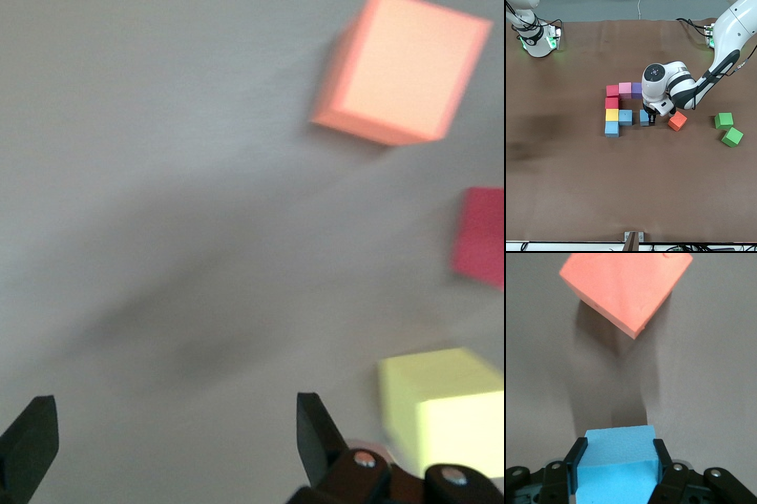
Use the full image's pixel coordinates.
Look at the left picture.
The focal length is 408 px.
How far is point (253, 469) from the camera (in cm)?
33.3
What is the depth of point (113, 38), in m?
0.273
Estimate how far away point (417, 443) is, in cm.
26.9
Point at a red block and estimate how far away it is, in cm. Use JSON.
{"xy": [497, 239], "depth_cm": 25.0}
